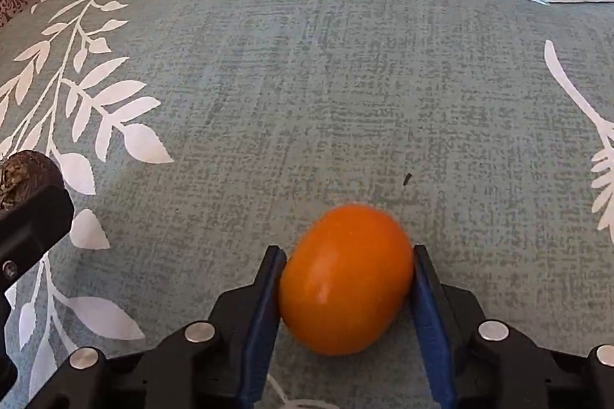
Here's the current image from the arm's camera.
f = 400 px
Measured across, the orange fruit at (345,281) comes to 3 centimeters.
